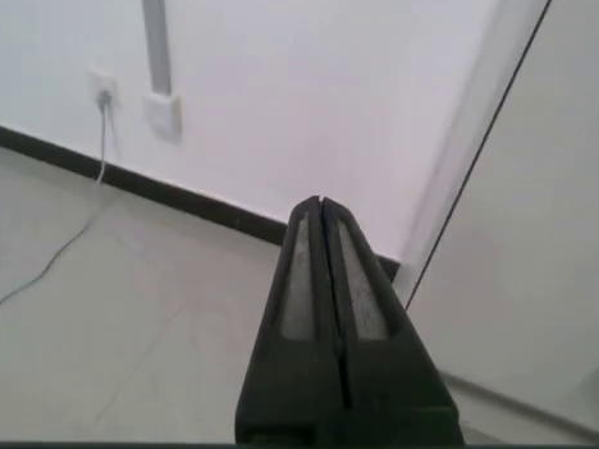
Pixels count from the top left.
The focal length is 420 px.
> Tell me the distance from the viewpoint to the point at <45, 104>. Measure in cm. Round it. Write numbers in words.
eighty-seven centimetres
> Report the depth value at the socket at <104, 88>. Measure in cm. Round it. Write numbers in words. Write "NOT_FOUND" for anything that's not in the picture.
seventy-nine centimetres
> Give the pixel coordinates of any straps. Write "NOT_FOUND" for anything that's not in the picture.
NOT_FOUND
> Looking at this photo, what's the depth of the point at <101, 36>? Measure in cm. Round it. Write numbers in words.
seventy-two centimetres
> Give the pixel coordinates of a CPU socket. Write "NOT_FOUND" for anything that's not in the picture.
NOT_FOUND
